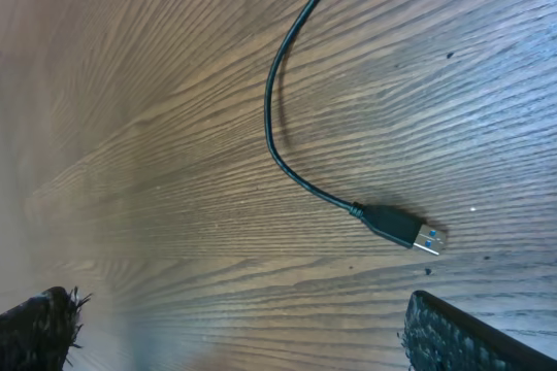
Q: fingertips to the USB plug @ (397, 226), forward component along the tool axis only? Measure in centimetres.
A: 7.7
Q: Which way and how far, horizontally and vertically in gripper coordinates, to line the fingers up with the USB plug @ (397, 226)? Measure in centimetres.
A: right 7.9, then down 2.1
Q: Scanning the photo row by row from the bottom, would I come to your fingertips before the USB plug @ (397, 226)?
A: yes
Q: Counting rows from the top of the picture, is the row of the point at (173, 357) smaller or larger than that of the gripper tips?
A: larger
